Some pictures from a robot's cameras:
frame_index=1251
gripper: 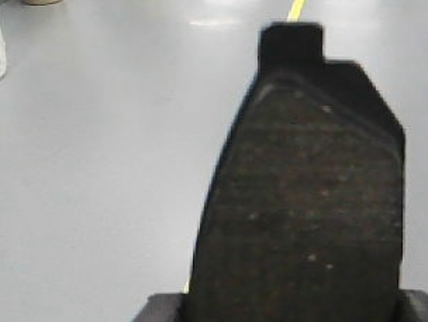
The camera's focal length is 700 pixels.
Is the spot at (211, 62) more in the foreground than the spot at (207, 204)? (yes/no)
no
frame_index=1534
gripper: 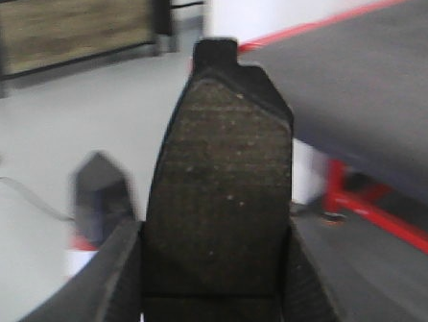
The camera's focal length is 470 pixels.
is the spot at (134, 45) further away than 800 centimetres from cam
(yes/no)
no
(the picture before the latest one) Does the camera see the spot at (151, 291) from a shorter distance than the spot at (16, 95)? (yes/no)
yes
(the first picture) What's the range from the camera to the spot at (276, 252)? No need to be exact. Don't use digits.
twelve centimetres
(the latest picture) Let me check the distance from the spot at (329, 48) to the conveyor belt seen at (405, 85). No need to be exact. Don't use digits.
twenty-two centimetres
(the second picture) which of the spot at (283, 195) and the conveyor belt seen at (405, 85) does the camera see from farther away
the conveyor belt seen at (405, 85)
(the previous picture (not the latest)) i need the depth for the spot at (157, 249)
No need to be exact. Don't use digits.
one hundred ninety centimetres
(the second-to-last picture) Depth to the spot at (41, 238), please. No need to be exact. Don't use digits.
two hundred one centimetres
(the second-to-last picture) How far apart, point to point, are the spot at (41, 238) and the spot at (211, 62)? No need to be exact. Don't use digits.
one hundred thirty-eight centimetres
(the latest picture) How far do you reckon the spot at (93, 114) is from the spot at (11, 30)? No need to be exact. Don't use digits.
sixty-nine centimetres
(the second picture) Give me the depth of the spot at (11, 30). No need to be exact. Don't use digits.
two hundred sixty-four centimetres
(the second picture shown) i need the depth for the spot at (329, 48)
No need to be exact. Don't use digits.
one hundred nine centimetres
